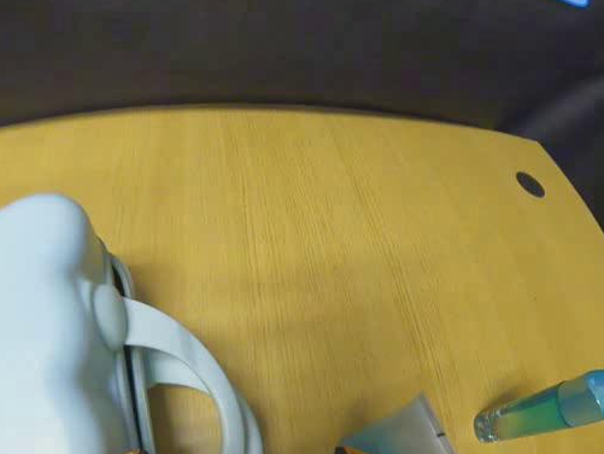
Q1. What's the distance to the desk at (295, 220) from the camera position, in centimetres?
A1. 38.5 centimetres

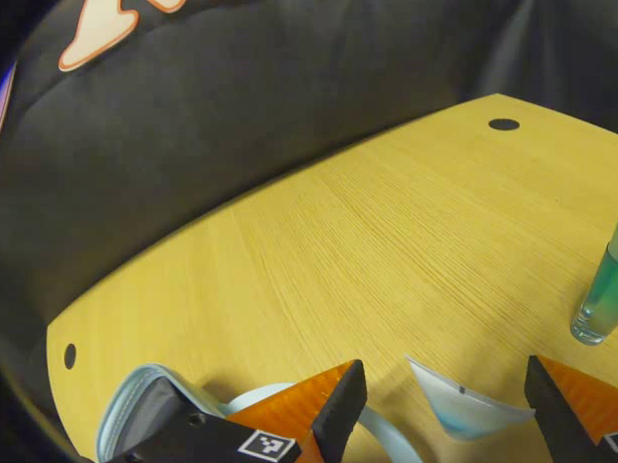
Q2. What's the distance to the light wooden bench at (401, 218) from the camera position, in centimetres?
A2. 33.9 centimetres

